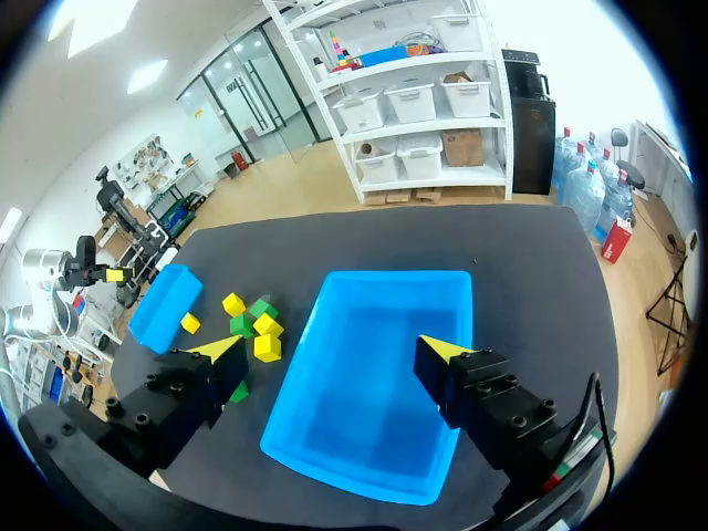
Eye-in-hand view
(1) How far into the scene is pixel [257, 209], counting from the camera? Report lengths in m.
Solution: Maybe 2.47 meters.
(2) Find the depth of pixel [274, 197]. Report lengths in m.
Solution: Somewhere near 2.47 meters.
(3) Under 5 meters from the camera, pixel [158, 242]?
Solution: Yes.
(4) Is the camera closer to pixel [138, 261] than to pixel [445, 398]?
Solution: No.
(5) From this vantage point, how far off is pixel [426, 105]? Report lengths in m.
Solution: 1.04 meters.
(6) What's the distance from my viewpoint to pixel [212, 133]? Report lengths in m.
Solution: Depth: 3.70 meters.
